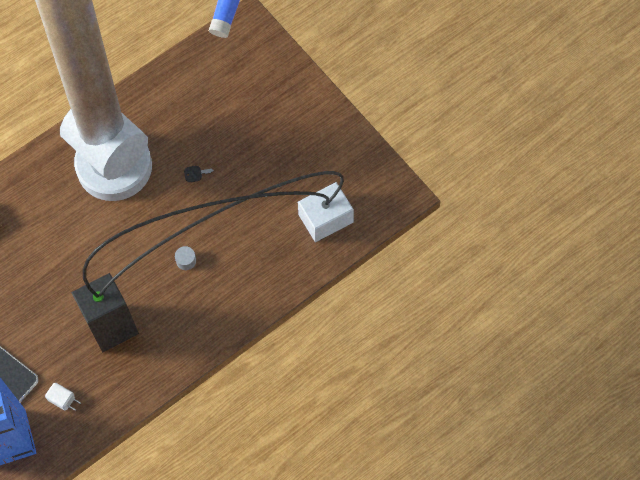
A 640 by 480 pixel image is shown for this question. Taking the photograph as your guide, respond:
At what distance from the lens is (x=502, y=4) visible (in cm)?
336.7

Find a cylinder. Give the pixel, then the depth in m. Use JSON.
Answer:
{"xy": [185, 258], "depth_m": 2.132}

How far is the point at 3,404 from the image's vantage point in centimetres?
186.3

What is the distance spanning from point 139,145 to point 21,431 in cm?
47.9

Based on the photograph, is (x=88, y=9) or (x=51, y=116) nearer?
(x=88, y=9)

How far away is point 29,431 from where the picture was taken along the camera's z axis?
6.666 ft

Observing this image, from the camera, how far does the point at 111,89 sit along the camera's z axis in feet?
6.44

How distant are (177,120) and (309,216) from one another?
0.30 metres

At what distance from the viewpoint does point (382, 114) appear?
10.664ft

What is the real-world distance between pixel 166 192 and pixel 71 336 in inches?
11.14

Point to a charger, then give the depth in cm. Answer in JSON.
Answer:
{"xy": [61, 396], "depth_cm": 204.5}

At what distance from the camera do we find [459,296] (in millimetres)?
3066

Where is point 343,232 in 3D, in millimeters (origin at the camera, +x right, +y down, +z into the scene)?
(38, -12, 2171)

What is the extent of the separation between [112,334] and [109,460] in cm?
94.8

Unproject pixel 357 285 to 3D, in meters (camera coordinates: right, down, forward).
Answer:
(0.086, 0.104, 3.080)

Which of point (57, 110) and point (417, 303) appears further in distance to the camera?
point (57, 110)

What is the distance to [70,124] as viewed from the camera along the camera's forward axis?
2.09 meters

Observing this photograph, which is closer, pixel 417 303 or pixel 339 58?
pixel 417 303

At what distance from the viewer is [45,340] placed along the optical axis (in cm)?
210.5
